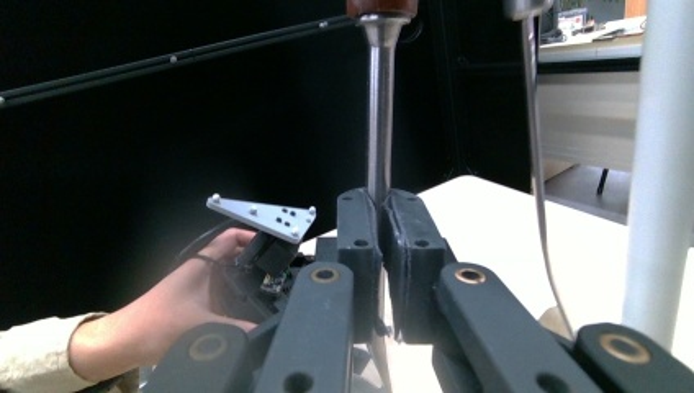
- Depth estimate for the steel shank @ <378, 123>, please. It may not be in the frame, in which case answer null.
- Approximately 10.6 centimeters
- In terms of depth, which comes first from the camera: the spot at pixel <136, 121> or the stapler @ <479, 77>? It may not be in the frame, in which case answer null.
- null
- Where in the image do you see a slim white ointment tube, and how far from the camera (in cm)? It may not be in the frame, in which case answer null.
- null
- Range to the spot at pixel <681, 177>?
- Approximately 12.2 centimeters
